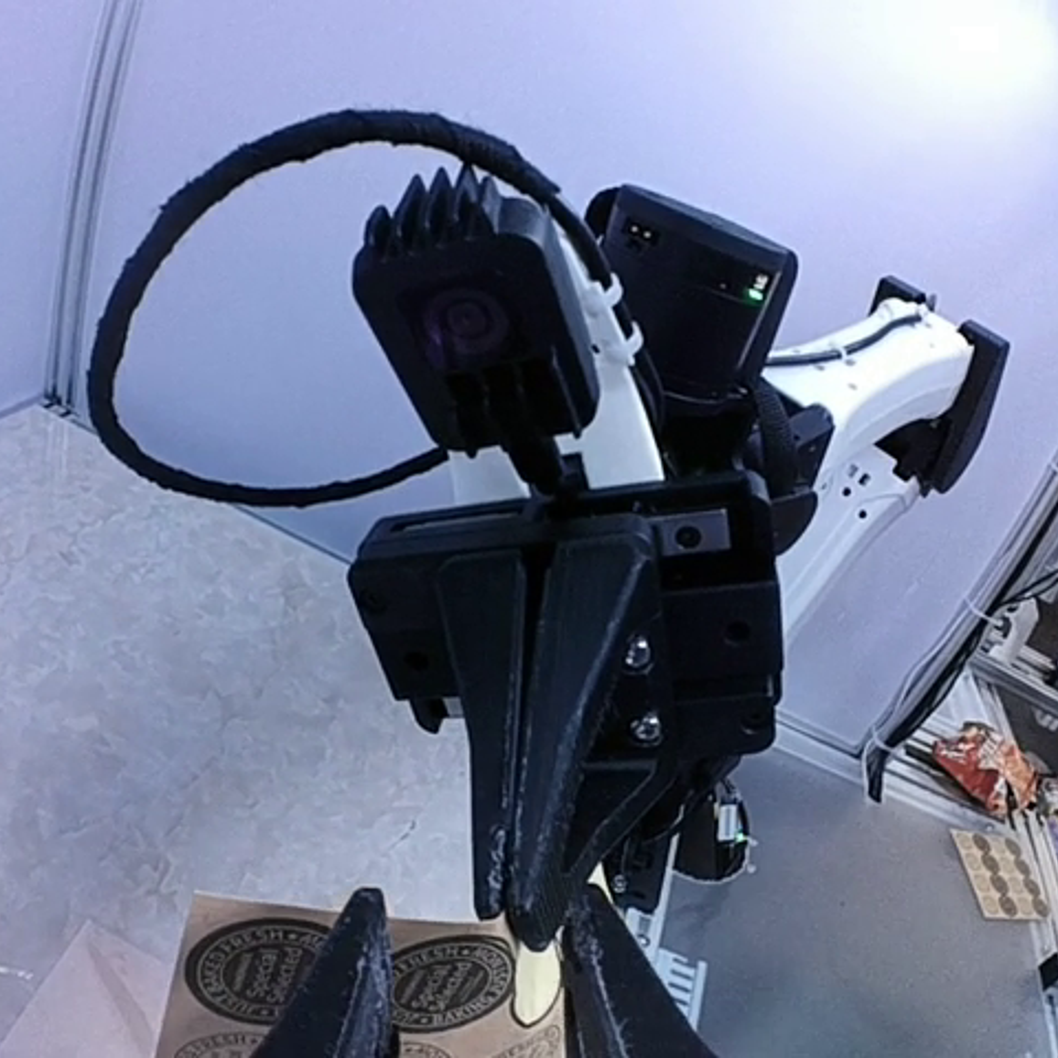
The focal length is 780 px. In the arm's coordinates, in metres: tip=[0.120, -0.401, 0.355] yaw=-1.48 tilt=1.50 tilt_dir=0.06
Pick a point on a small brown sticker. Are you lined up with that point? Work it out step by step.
Small brown sticker: at (247, 968)
Going straight down, the gripper lands at: (421, 1000)
Offset right in the image ≈ -0.028 m
Offset up in the image ≈ 0.007 m
Image right, in the arm's axes = (cos(yaw), sin(yaw)) = (cos(-1.48), sin(-1.48)) = (0.091, -0.996)
Image up, in the arm's axes = (-sin(yaw), cos(yaw)) = (0.996, 0.091)
Move = offset right · image right + offset up · image up = -0.028 · (0.091, -0.996) + 0.007 · (0.996, 0.091) = (0.004, 0.029) m
New position = tip + move = (0.120, -0.401) + (0.004, 0.029) = (0.124, -0.372) m
Length of the move = √(0.004² + 0.029²) = 0.029 m
Lined up (within 0.02 m)? 0.029 ≥ 0.02, so no
